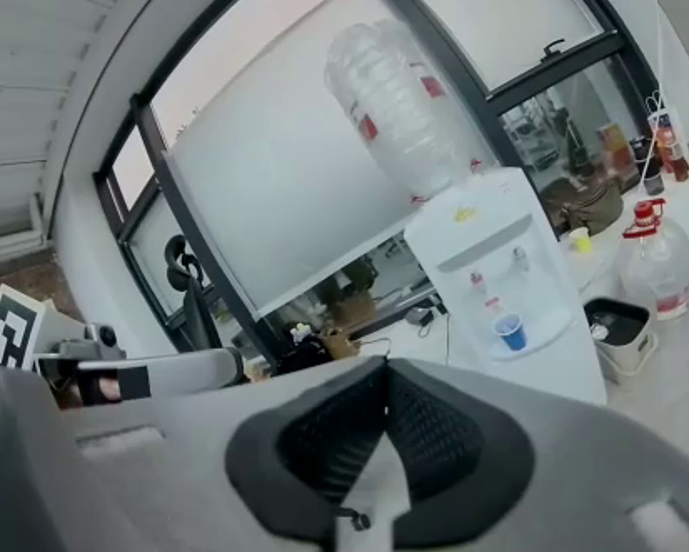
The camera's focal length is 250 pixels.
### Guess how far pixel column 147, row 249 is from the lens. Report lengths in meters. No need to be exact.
~1.86m

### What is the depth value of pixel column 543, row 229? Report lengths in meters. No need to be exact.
~0.44m

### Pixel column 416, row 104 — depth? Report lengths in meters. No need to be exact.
~0.46m

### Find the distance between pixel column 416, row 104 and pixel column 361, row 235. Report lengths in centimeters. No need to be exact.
~82cm

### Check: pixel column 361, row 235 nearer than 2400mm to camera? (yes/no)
yes

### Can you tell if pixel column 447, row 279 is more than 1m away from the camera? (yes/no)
no

